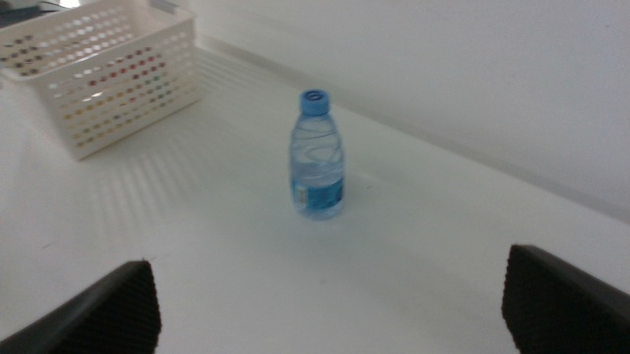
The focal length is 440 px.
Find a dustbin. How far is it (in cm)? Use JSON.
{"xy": [129, 84], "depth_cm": 65.7}
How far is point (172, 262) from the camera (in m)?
0.512
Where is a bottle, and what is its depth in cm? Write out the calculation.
Pixel: (317, 156)
Edges: (289, 155), (344, 153)
Apparent size = √((344 - 289)² + (155 - 153)²) = 55 px
Actual size ≈ 6.3 cm
Distance from the camera = focal length · actual size / apparent size = 440 · 6.3 / 55 = 50.4 cm
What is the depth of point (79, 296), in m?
0.098
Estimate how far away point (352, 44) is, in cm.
74.7
